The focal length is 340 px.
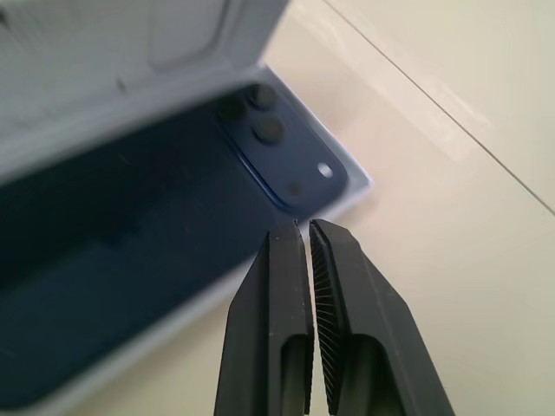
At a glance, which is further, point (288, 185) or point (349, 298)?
point (288, 185)

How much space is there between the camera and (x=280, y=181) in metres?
0.168

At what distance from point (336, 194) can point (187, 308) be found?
0.091m

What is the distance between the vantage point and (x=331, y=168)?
180 millimetres

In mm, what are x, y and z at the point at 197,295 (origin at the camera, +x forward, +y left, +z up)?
(131, 29, -34)

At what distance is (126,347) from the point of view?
0.390ft

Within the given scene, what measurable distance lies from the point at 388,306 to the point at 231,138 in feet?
0.410

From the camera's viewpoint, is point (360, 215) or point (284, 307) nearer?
point (284, 307)

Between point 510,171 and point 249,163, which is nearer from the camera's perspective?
point 249,163

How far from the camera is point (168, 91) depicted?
0.174 metres

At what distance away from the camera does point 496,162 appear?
9.26 inches

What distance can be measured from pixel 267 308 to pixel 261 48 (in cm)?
17.5

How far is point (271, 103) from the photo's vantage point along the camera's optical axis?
189 millimetres

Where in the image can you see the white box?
[200, 303]

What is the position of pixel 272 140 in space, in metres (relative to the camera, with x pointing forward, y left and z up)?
(0.177, 0.000, 0.035)

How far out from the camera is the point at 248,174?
6.42 inches

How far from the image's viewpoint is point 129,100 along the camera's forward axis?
16.4 centimetres

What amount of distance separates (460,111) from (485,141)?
3.0 centimetres
